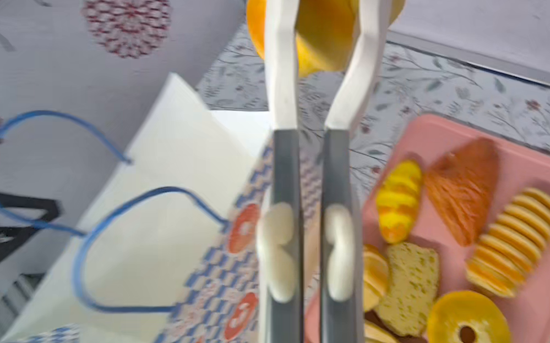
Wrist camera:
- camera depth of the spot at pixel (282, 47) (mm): 95
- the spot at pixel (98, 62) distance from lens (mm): 712
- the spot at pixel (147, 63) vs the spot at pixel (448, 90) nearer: spot at pixel (448, 90)
